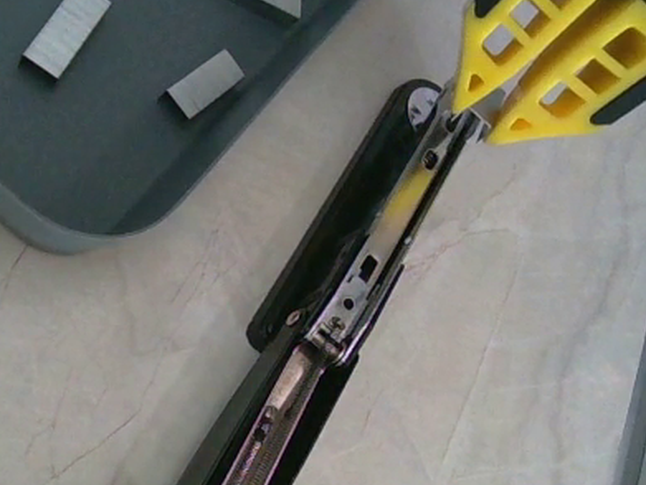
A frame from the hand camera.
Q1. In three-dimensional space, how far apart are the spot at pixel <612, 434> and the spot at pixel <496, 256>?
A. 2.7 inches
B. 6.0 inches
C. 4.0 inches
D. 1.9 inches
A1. C. 4.0 inches

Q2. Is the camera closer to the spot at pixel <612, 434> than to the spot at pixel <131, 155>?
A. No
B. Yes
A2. A. No

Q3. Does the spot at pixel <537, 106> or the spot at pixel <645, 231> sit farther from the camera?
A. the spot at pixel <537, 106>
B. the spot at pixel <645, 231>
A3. B. the spot at pixel <645, 231>

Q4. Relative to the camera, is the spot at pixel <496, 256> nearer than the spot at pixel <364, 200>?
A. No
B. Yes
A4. A. No

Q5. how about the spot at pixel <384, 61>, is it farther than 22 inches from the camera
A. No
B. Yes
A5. A. No

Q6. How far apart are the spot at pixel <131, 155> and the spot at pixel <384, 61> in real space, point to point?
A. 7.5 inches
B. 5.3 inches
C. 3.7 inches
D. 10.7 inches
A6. B. 5.3 inches

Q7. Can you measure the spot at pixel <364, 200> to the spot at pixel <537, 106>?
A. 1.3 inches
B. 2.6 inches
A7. B. 2.6 inches

